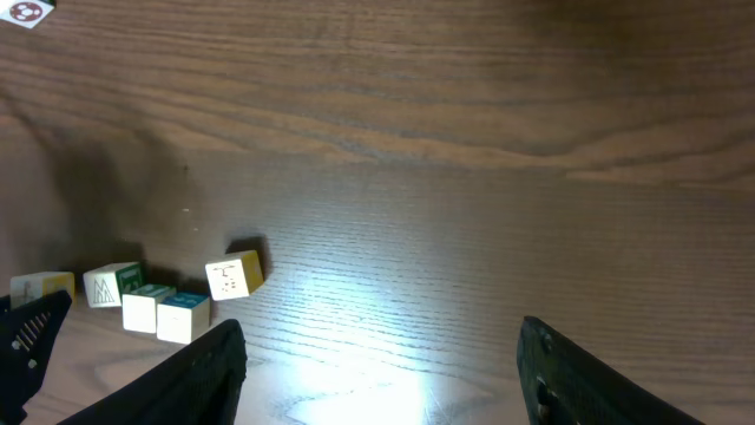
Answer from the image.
Distance from the fingertips to the block at (184, 307): 10 in.
